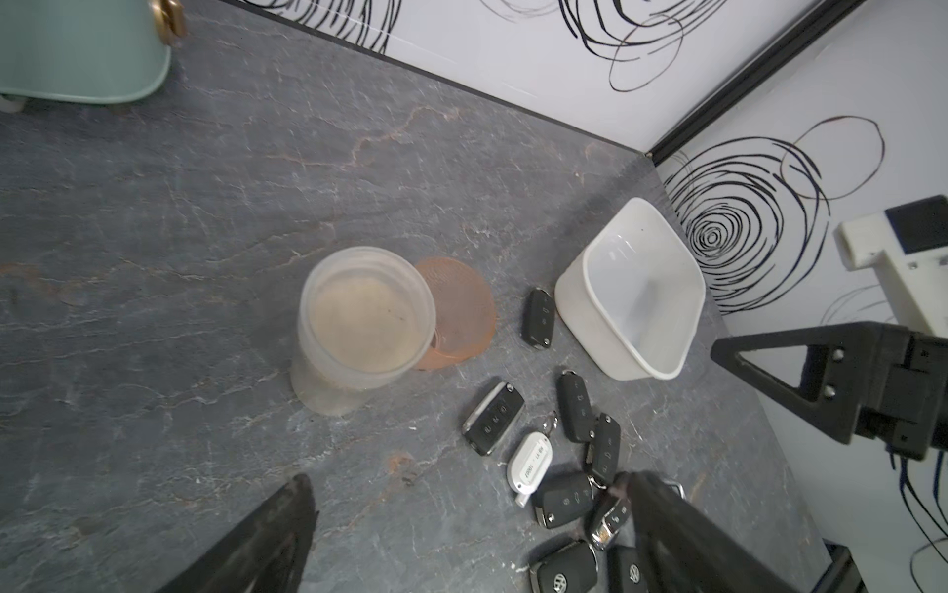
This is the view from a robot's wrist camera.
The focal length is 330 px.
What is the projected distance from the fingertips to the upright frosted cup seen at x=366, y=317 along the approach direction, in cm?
7.6 cm
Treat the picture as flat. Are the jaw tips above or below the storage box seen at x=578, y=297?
below
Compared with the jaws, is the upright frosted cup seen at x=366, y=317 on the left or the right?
left
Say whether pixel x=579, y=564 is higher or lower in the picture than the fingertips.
lower
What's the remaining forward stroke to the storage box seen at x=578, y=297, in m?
0.259 m
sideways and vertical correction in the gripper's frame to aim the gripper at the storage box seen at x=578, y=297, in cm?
11.8 cm right, 7.2 cm down
